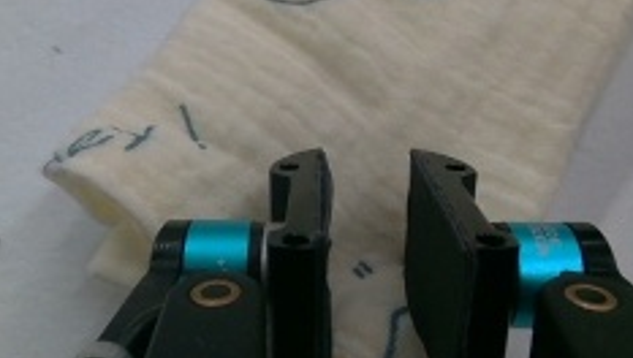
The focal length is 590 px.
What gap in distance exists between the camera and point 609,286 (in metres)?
0.071

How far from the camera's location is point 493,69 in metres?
0.119

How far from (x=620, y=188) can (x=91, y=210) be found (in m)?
0.112

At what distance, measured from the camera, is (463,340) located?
75mm

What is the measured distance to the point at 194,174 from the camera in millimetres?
97

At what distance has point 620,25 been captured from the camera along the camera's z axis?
13.8cm

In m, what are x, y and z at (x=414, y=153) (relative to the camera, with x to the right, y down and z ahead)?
(0.016, -0.004, 0.096)

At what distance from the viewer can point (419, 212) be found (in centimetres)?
9.0

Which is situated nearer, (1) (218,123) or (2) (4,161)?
(1) (218,123)

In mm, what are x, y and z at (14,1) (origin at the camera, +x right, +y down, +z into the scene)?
(-75, -44, 144)

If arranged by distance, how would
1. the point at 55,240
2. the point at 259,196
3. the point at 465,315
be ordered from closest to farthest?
the point at 465,315 < the point at 259,196 < the point at 55,240

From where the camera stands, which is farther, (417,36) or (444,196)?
(417,36)

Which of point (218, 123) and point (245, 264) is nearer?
point (245, 264)

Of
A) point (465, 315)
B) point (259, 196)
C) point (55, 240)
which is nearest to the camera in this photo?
point (465, 315)

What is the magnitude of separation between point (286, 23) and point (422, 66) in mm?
27

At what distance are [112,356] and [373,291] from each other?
1.74 inches

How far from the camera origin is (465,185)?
0.299 feet

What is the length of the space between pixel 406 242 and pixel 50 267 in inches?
2.79

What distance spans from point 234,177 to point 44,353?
5.1 centimetres

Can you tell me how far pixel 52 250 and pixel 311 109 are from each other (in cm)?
6.0

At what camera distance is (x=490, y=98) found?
0.382ft

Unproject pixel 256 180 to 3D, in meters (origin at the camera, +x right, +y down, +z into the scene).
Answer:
(-0.010, 0.000, 0.099)

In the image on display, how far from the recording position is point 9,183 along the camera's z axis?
12.4 cm
